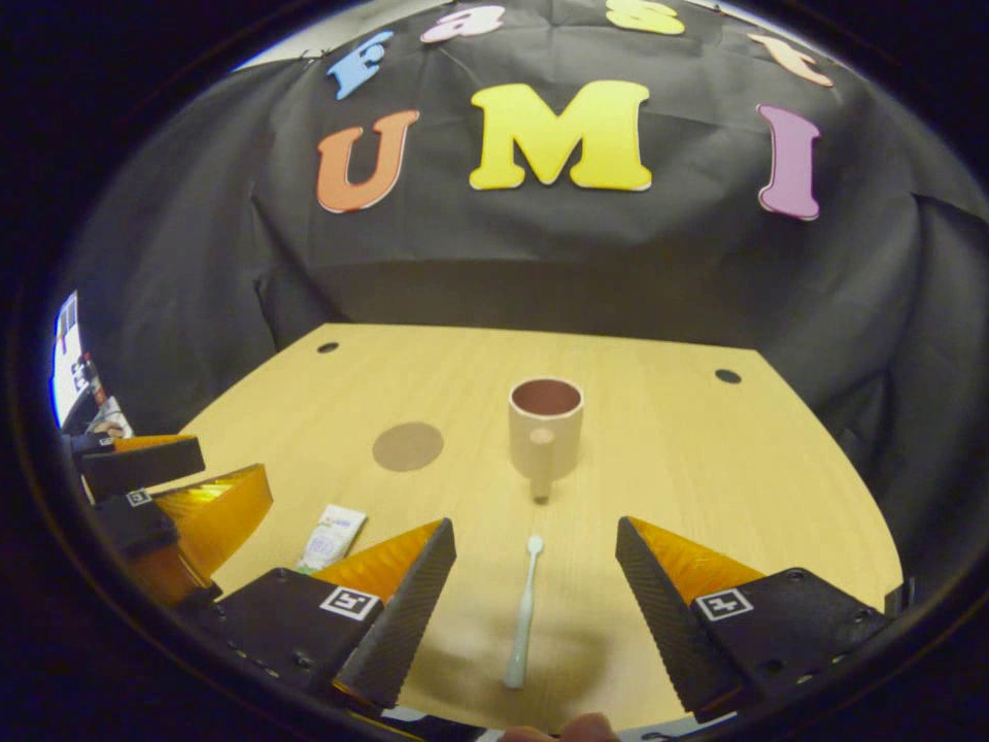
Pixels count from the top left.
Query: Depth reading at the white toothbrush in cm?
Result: 21.1 cm
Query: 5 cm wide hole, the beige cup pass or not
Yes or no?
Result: no
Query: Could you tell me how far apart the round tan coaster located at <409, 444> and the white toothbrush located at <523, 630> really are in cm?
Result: 29.4 cm
